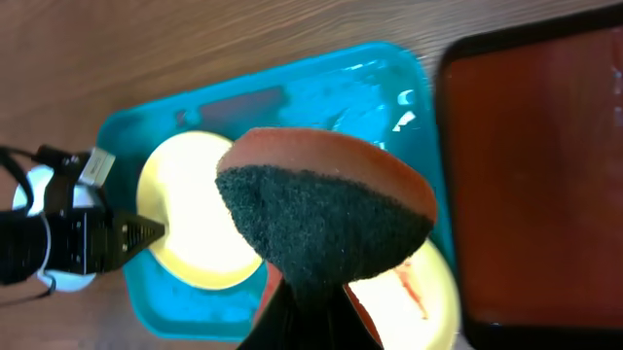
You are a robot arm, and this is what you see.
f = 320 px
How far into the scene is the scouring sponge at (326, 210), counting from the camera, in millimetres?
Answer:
That's 71 millimetres.
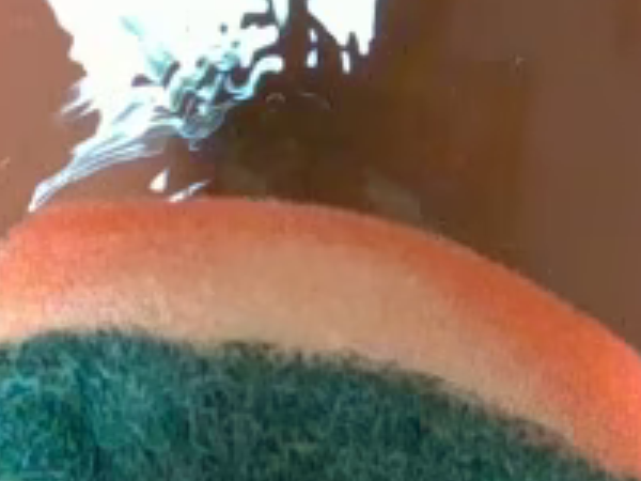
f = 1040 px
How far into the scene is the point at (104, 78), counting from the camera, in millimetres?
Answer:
That's 132 millimetres.
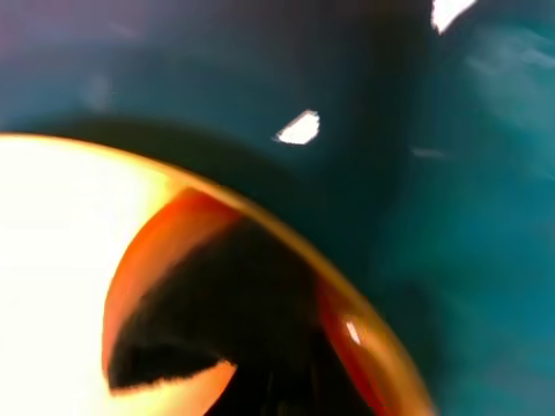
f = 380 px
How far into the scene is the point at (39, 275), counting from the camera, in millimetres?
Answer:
That's 115 millimetres.
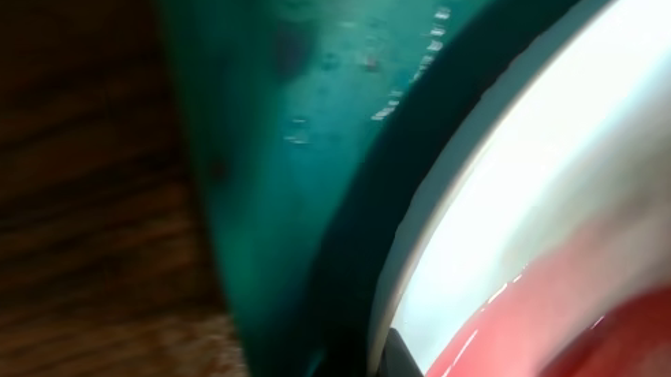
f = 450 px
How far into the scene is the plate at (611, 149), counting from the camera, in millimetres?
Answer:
That's 94 millimetres.
